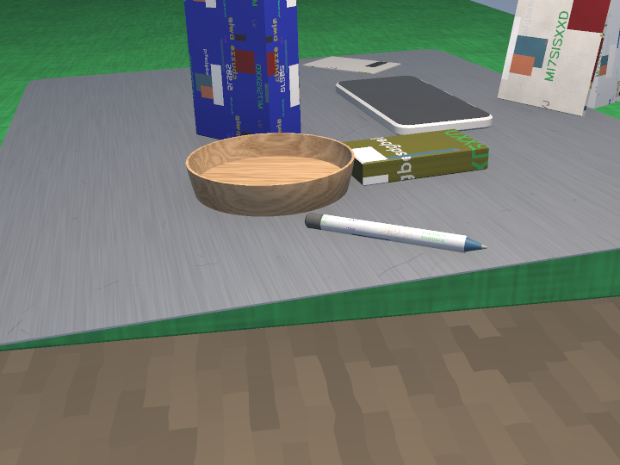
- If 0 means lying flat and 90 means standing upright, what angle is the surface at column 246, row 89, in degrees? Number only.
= 90
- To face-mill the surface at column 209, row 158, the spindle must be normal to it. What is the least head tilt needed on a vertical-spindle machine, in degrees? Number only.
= 79
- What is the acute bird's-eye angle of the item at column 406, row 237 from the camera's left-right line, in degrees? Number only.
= 25
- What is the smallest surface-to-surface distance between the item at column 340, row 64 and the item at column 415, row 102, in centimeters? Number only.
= 5.3
